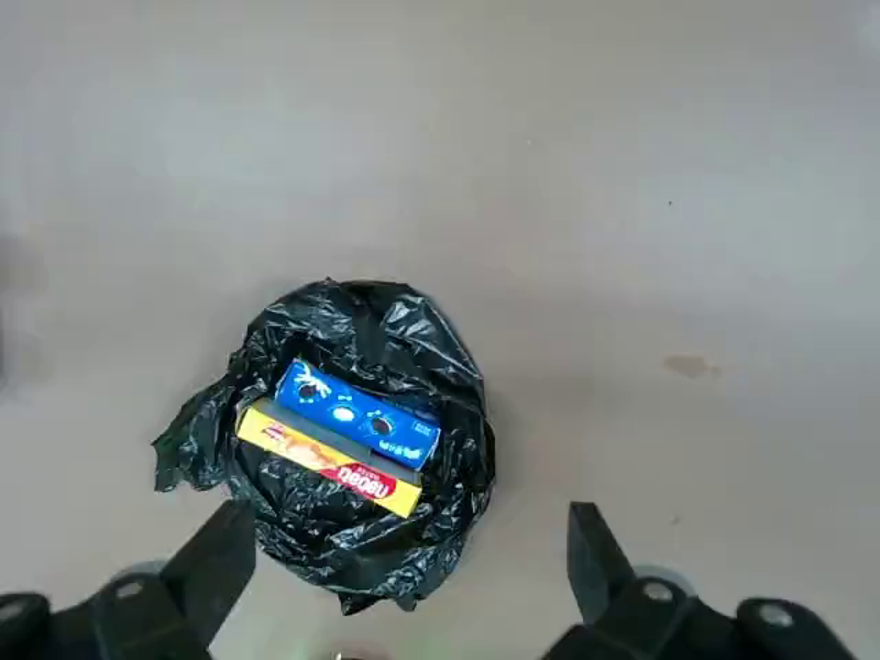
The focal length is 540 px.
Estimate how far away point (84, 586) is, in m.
0.68
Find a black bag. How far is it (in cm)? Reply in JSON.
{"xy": [377, 336], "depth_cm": 51.8}
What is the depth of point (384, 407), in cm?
57.1
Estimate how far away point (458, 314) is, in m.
0.62
